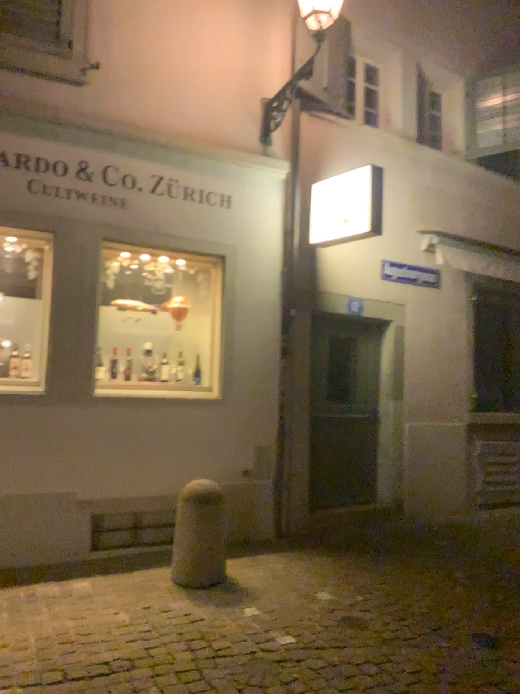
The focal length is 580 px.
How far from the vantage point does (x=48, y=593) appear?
12.3ft

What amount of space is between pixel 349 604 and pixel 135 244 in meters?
3.15

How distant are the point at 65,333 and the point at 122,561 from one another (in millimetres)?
1803

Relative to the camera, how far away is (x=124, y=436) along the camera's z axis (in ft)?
15.3

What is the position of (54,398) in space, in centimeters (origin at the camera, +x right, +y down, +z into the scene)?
(-157, 45, 447)

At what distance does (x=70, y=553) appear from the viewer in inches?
175

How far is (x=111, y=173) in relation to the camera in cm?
472

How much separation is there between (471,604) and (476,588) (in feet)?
1.00

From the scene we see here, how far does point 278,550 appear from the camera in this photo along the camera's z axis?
4.88m

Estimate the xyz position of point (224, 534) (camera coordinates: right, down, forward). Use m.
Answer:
(-0.29, 1.63, 4.88)

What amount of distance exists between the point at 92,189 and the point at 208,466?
8.08ft

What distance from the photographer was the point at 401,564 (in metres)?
4.61

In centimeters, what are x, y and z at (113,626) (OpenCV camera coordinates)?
(-84, 165, 335)

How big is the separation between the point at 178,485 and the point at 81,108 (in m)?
3.10

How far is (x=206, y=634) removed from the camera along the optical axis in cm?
331

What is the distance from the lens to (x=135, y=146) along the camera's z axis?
15.9ft

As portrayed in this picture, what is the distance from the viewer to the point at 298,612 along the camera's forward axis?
3637 mm

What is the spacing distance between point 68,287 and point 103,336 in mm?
502
